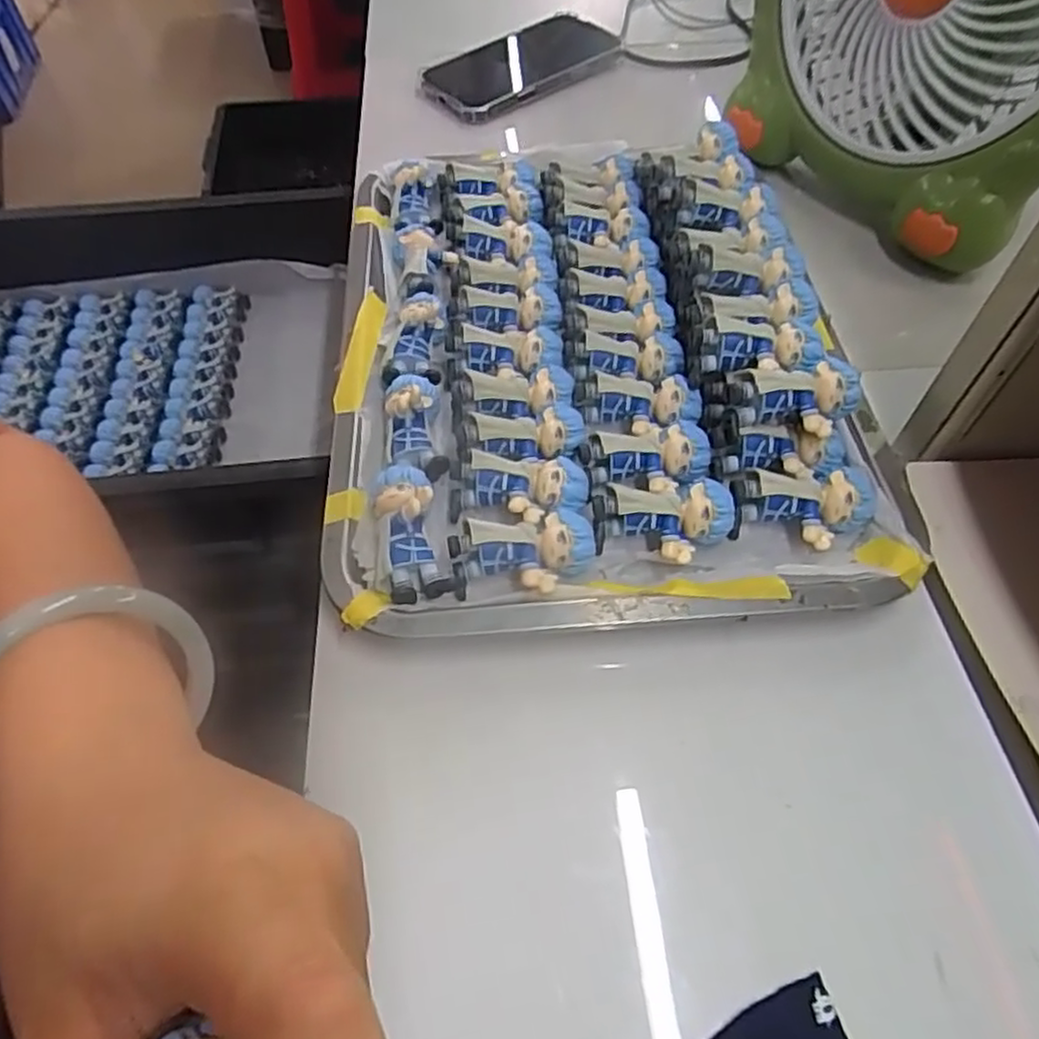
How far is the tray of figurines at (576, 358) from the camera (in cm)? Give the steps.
Edge pixels: (320, 551), (927, 551)
Actual span ~ 31.5 cm
Apparent span = 927 - 320 = 607 px
Focal length ~ 720 px
Depth = focal length * actual span / apparent span = 720 * 31.5 / 607 = 37.4 cm
